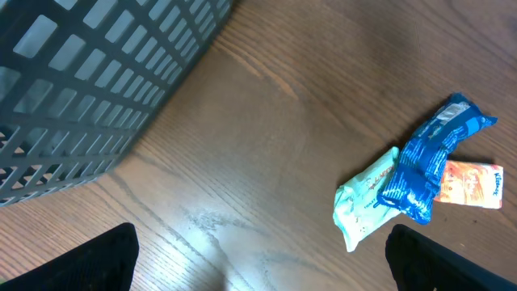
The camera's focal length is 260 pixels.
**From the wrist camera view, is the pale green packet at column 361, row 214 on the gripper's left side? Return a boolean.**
false

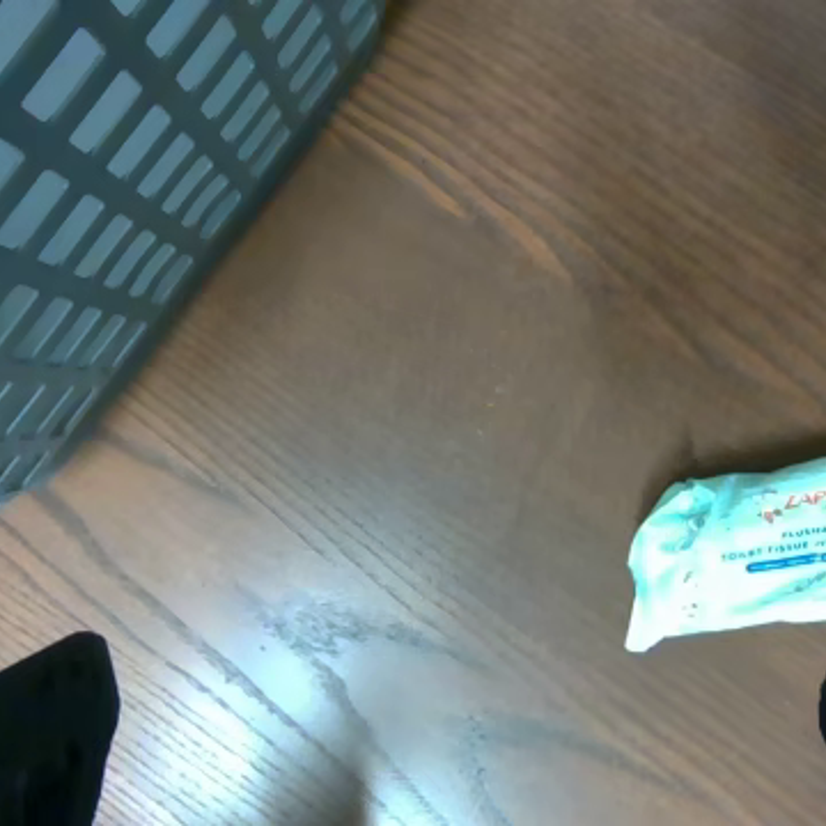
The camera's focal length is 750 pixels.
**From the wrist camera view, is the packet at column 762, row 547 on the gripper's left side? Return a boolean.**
false

